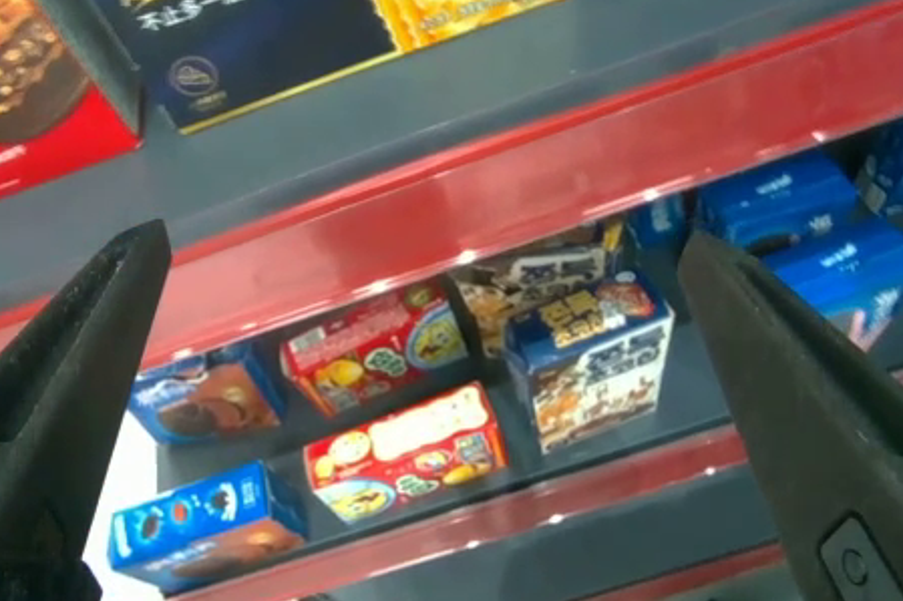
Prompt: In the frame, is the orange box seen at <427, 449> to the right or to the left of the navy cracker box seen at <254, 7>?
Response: right

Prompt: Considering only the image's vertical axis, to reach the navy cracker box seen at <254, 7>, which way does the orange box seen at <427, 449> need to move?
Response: up

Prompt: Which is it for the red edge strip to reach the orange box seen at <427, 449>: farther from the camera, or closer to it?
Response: farther

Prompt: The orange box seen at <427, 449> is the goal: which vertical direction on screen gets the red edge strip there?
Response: down

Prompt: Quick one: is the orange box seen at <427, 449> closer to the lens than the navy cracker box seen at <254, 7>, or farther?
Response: farther

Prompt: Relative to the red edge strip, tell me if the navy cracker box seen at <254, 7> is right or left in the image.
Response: left

